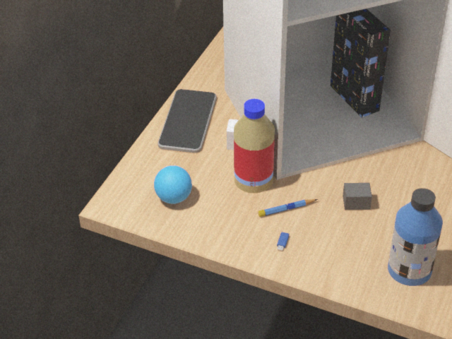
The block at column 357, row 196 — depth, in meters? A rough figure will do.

1.3 m

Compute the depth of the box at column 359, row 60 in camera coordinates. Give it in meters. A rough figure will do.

1.4 m

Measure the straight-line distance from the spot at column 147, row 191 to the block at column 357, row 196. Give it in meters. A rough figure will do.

0.3 m

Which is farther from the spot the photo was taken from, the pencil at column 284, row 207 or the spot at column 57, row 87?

the spot at column 57, row 87

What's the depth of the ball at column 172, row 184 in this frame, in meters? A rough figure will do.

1.3 m

